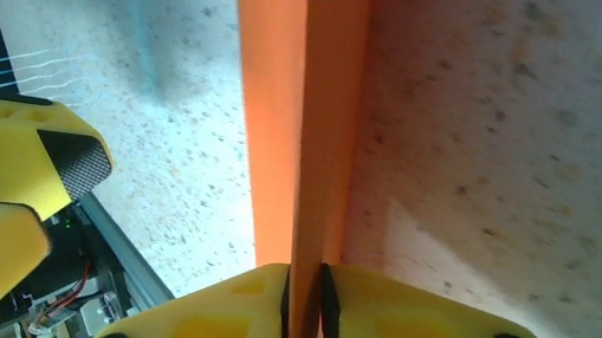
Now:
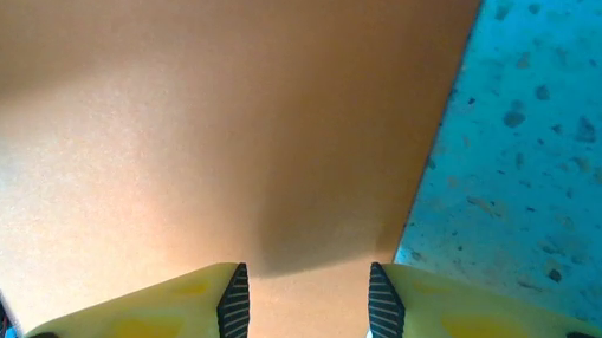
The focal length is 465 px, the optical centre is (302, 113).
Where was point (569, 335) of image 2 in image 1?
on the gripper
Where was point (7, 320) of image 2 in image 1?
[89, 270]
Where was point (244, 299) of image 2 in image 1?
on the gripper
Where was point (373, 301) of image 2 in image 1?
on the gripper
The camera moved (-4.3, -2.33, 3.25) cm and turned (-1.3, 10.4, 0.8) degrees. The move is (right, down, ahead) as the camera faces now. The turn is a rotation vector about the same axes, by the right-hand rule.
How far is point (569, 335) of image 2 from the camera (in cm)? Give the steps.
Same point in image 1: it moves with the camera, so can't triangulate
Depth ≈ 6.1 cm
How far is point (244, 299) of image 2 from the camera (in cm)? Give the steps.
Same point in image 1: it moves with the camera, so can't triangulate
Depth ≈ 9.0 cm
